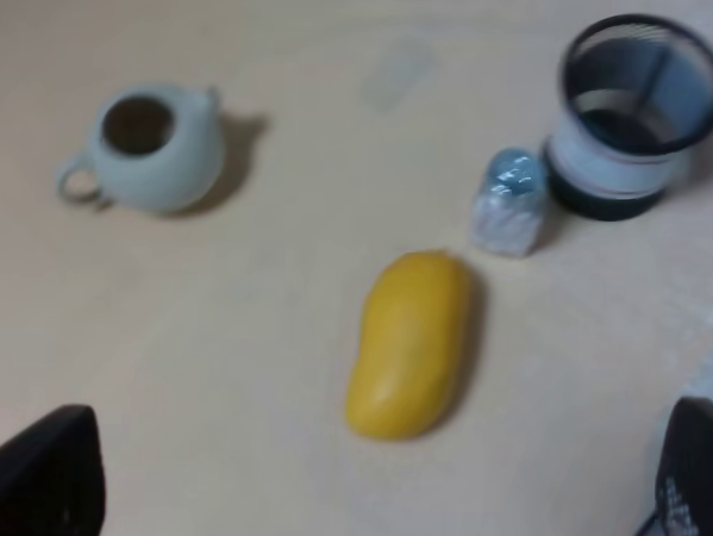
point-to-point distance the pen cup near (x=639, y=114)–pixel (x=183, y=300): 305mm
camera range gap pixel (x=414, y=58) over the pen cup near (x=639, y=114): 71mm
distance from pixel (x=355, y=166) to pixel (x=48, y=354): 232mm
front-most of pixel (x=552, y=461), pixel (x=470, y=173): Pixel (x=552, y=461)
